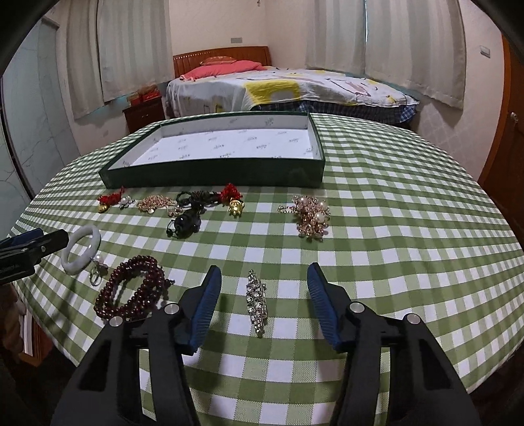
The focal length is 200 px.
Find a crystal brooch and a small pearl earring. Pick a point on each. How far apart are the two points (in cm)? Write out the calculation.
Crystal brooch: pixel (256, 300), depth ≈ 12.8 cm
Small pearl earring: pixel (98, 265), depth ≈ 13.8 cm
Gap in the image plane ≈ 15.2 cm
Depth gap = 13.8 − 12.8 = 1.0 cm
Straight-line distance = √(gap in the image plane² + depth gap²) = √(15.2² + 1.0²) = 15.2 cm
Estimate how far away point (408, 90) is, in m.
1.008
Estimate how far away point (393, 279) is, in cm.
13.0
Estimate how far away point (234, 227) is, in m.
0.181
